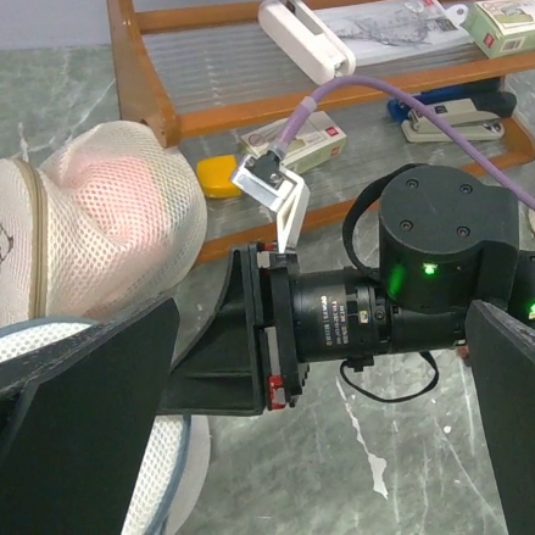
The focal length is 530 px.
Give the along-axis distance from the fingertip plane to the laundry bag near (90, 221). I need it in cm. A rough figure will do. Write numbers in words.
Seventeen centimetres.

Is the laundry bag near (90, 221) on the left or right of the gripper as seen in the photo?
Left.

